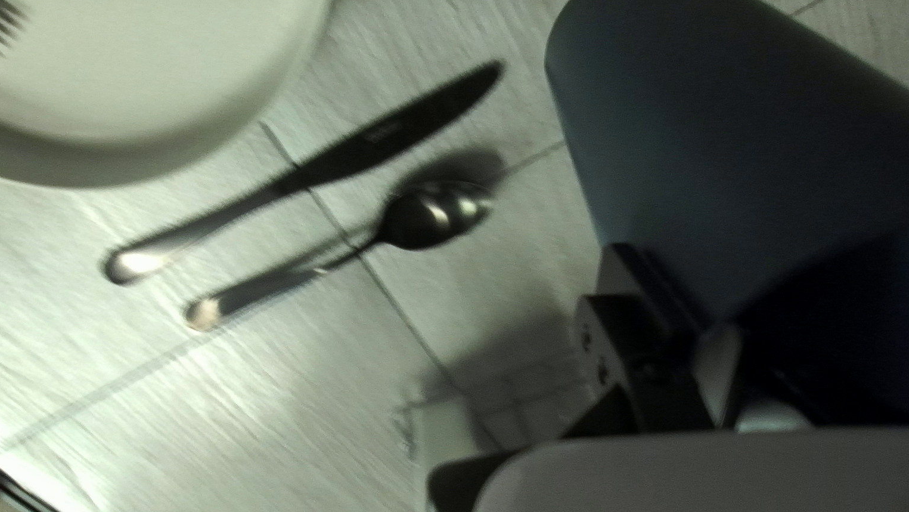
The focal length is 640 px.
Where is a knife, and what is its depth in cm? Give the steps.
Position in the image: (400, 129)
Opposite edges: (107, 278), (496, 82)
Span in the image = √((496 − 107)² + (278 − 82)²) = 436 px
Physical span ≈ 24.1 cm
Depth = focal length × physical span ÷ span in the image = 640 × 24.1 ÷ 436 = 35.4 cm
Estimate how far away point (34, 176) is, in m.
0.31
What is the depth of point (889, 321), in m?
0.15
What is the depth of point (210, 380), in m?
0.41
